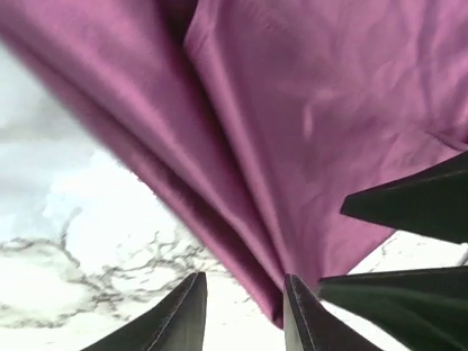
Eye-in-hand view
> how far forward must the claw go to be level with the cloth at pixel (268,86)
Approximately 10.2 centimetres.
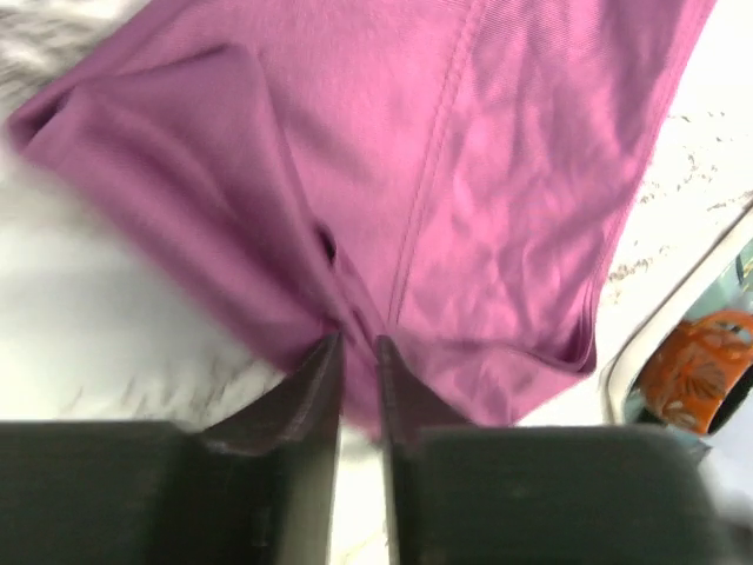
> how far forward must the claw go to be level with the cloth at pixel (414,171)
Approximately 5.1 centimetres.
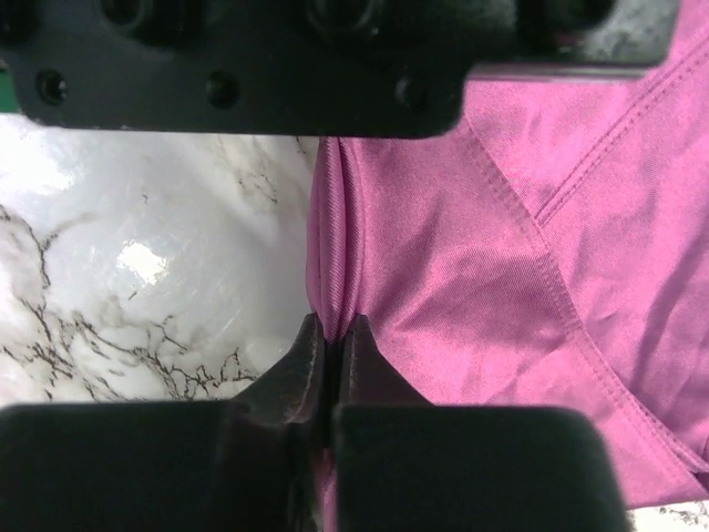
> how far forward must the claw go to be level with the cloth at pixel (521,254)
Approximately 2.5 centimetres.
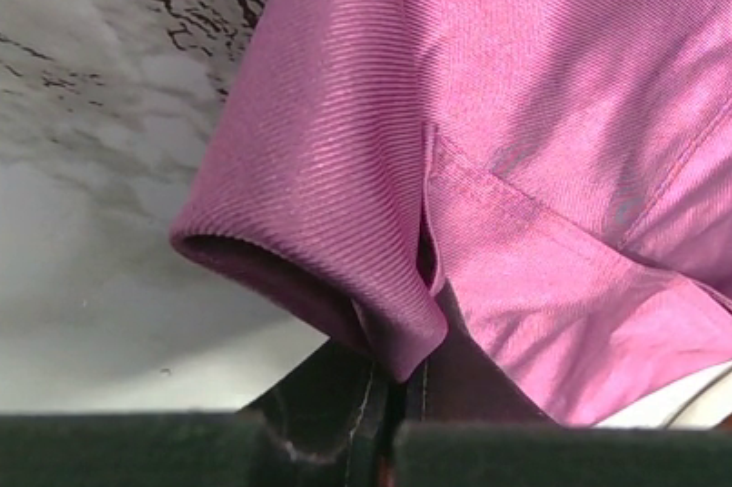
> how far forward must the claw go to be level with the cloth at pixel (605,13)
Approximately 2.9 centimetres.
